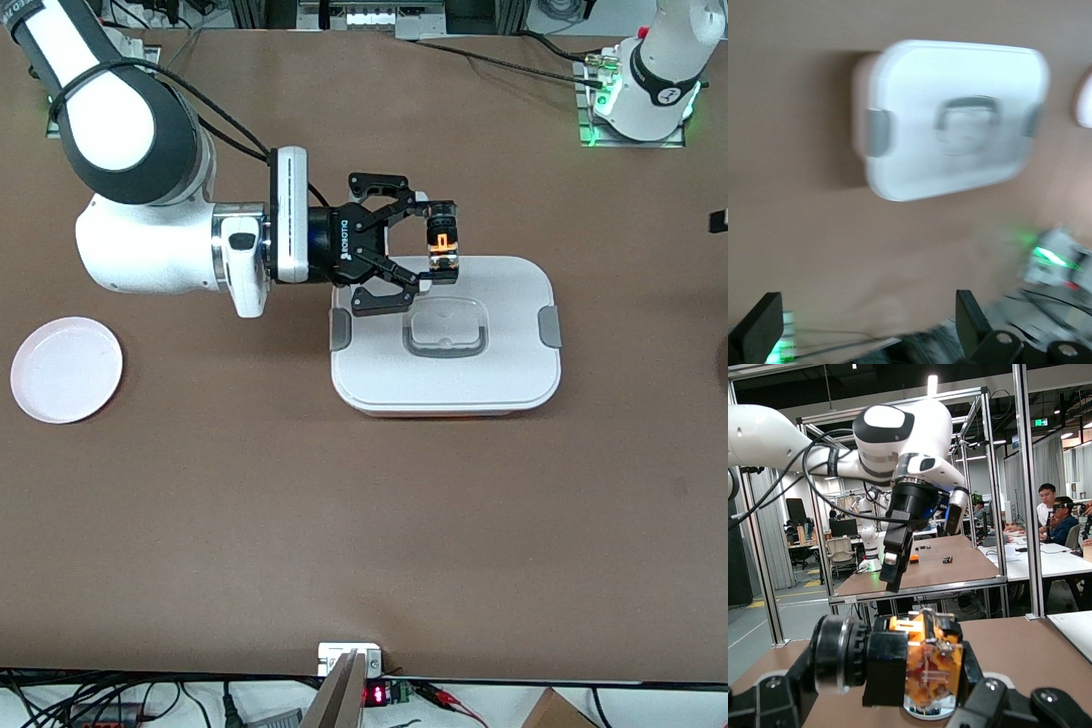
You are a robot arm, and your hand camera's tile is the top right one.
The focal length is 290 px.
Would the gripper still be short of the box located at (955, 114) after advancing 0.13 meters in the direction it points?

Yes

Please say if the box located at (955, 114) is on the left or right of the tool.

I'm going with right.

